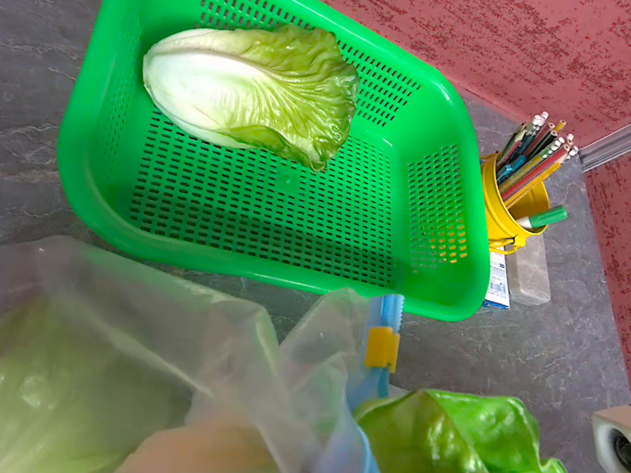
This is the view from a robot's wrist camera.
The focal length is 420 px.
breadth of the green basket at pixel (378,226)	37.2 cm
